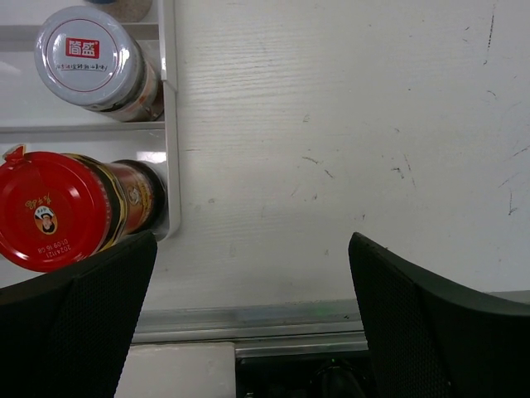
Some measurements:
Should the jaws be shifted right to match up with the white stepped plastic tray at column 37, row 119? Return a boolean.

false

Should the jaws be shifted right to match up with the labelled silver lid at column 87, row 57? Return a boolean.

false

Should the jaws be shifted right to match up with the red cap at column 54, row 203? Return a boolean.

false

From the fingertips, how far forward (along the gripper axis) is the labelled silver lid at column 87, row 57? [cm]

Roughly 11.6 cm ahead of the tips.

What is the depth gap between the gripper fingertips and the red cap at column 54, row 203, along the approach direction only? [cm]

2.3 cm forward.

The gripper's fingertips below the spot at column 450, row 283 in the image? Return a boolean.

False.

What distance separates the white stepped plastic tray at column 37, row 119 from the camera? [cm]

It's about 29.5 cm away.

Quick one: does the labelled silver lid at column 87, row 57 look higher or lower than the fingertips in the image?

In the image, the labelled silver lid at column 87, row 57 appears higher than the fingertips.

